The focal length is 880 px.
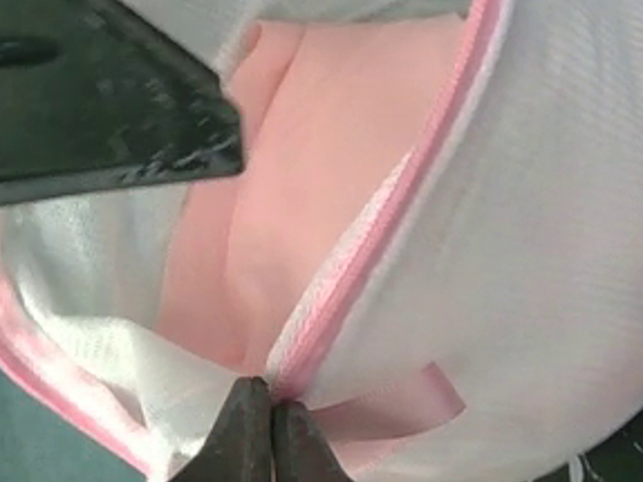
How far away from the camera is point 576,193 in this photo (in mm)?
181

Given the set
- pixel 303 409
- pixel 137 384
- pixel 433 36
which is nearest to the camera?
pixel 303 409

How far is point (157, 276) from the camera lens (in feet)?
0.816

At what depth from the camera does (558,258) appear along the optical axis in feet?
0.608

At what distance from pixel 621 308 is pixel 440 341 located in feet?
0.215

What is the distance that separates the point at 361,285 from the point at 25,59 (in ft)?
0.209

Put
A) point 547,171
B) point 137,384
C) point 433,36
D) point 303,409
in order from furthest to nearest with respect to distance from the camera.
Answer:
point 433,36 > point 137,384 > point 547,171 > point 303,409

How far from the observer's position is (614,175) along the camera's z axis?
0.628ft

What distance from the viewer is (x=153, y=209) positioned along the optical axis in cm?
24.6

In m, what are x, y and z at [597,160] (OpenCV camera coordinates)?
(0.056, -0.016, 0.184)

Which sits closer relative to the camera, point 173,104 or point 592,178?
point 173,104

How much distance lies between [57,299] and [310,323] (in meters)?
0.105

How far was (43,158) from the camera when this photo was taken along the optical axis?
0.143m

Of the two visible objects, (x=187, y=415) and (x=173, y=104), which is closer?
(x=173, y=104)

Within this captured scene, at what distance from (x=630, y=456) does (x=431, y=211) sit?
0.153 metres

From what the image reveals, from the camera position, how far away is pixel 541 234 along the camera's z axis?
176 mm

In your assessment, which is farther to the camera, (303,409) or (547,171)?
(547,171)

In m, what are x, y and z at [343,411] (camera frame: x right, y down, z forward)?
(0.004, 0.031, 0.157)

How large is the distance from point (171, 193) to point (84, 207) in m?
0.035

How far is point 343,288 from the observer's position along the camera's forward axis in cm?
13.9

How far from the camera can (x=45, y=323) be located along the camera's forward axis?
0.714 feet

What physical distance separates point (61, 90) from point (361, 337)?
63mm

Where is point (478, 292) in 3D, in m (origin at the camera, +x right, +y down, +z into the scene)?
(0.030, 0.010, 0.168)
